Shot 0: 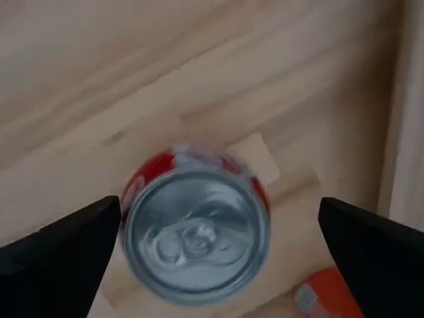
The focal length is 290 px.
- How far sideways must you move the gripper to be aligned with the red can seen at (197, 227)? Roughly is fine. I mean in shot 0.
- Left by 1 centimeter.
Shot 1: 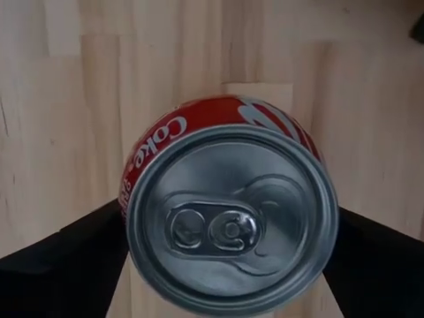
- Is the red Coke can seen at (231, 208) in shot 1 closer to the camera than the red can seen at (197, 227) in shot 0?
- Yes.
